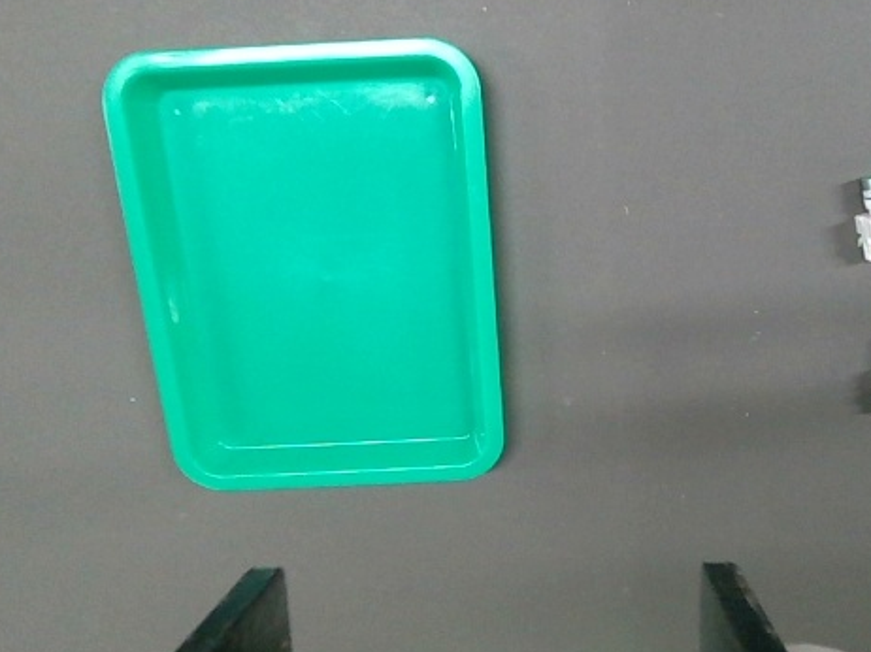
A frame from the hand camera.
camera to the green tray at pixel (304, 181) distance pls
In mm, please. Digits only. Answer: 546
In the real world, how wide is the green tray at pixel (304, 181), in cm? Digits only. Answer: 26.5
